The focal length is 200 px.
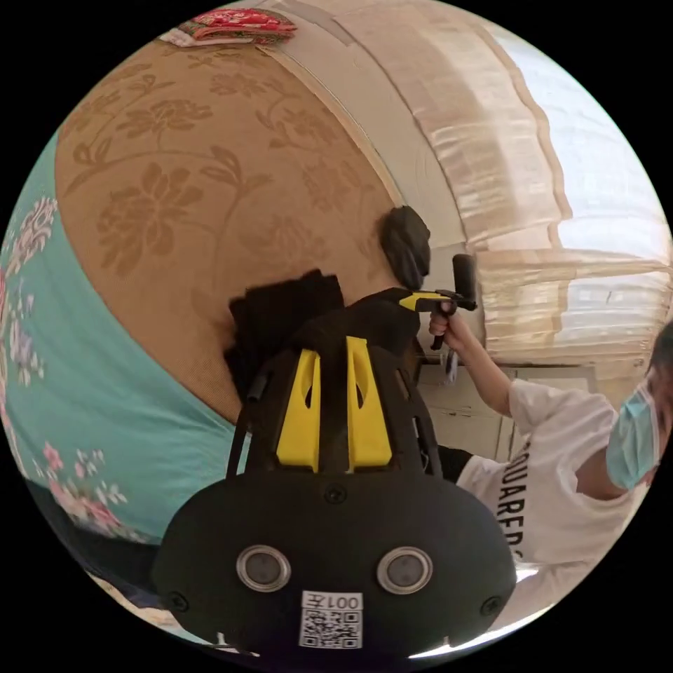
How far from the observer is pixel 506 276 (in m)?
1.151

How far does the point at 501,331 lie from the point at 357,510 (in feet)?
7.449

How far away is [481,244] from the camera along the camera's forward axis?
3.493 feet

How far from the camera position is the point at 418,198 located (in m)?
0.968

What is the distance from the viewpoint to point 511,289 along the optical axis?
1.210 metres

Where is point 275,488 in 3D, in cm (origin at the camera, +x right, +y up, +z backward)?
(-1.9, -4.3, -4.7)

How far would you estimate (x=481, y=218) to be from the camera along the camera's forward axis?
3.008 ft

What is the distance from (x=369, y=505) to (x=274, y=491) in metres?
0.028

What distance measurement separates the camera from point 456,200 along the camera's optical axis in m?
0.898

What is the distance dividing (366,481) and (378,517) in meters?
0.011

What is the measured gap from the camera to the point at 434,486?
0.154 feet

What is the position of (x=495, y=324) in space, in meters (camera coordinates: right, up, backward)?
(1.516, 0.183, -1.571)

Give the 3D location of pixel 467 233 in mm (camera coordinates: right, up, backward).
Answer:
(855, 738, -1043)

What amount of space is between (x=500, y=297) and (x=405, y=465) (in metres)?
1.890

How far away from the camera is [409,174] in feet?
2.800

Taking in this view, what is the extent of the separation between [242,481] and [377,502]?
41 mm

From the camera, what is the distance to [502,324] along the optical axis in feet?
5.039
